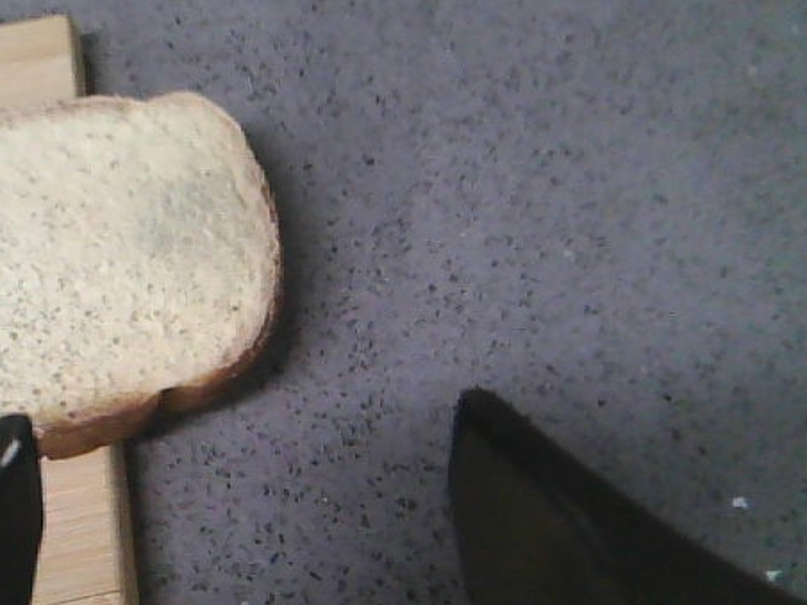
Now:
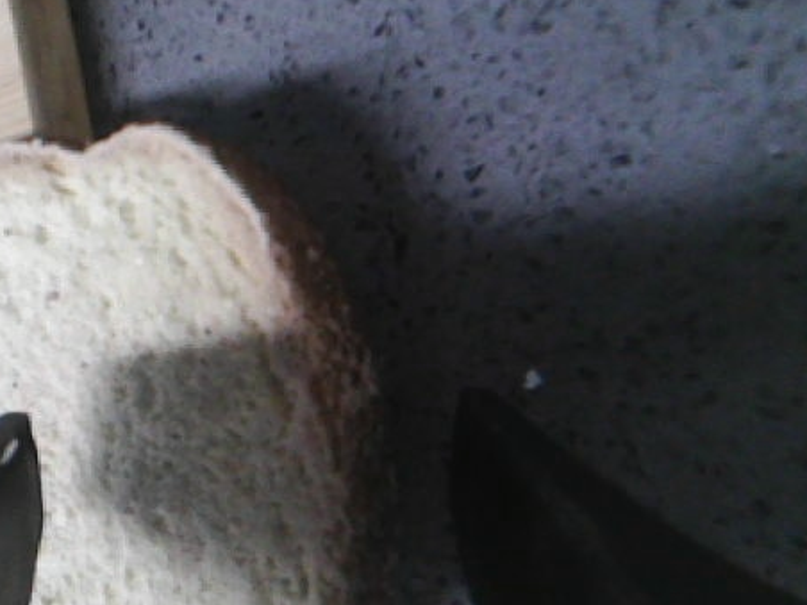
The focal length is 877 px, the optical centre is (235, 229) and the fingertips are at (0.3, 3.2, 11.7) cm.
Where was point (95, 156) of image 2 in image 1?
[152, 103]
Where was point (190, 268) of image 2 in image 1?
[198, 149]
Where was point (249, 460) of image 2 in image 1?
[225, 226]
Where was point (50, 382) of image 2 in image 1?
[107, 202]
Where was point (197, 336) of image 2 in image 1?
[199, 176]
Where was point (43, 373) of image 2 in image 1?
[102, 198]
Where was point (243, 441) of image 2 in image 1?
[222, 219]
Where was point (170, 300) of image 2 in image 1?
[187, 162]
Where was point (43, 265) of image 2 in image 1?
[110, 149]
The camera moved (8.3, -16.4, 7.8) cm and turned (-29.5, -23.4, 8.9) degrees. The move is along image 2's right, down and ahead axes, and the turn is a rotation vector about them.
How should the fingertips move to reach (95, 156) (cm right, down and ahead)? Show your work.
In image 1: (152, 103)
Lens distortion: small
With the camera's turn undone = (152, 103) rotated by (29.5, 23.4, -8.9) degrees = (485, -487)
Parallax in y = -487 - 156 = -643 px
Pixels from centre = -487 - 229 = -716 px
Depth = (focal length · move down - pixels from centre · move ahead) / parallax = (877 · (-16.4) - (-716) · 7.8) / (-643) = (-14382.8 - (-5584.8)) / (-643) = -8798 / (-643) = 13.7 cm
Right of the camera = (x - centre x) · depth / focal length = (95 - 235) · 13.7 / 877 = -2.2 cm
Down from the camera = (y - centre y) · depth / focal length = (156 - 229) · 13.7 / 877 = -1.1 cm
From the fingertips = (right, down, depth) - fingertips = (-2.2, -1.1, 13.7) - (0.3, 3.2, 11.7) = (-2.5, -4.3, 2.0) cm
Is that point where the fingertips would close? no
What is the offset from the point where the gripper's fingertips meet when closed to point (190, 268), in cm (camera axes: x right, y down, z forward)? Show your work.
In image 1: (198, 149)
Lens distortion: small
With the camera's turn undone = (198, 149) rotated by (29.5, 23.4, -8.9) degrees = (553, -437)
Parallax in y = -437 - 268 = -705 px
Pixels from centre = -437 - 229 = -666 px
Depth = (focal length · move down - pixels from centre · move ahead) / parallax = (877 · (-16.4) - (-666) · 7.8) / (-705) = (-14382.8 - (-5194.8)) / (-705) = -9188 / (-705) = 13.0 cm
Right of the camera = (x - centre x) · depth / focal length = (190 - 235) · 13.0 / 877 = -0.7 cm
Down from the camera = (y - centre y) · depth / focal length = (268 - 229) · 13.0 / 877 = 0.6 cm
From the fingertips = (right, down, depth) - fingertips = (-0.7, 0.6, 13.0) - (0.3, 3.2, 11.7) = (-1.0, -2.6, 1.3) cm
Is that point where the fingertips would close? no
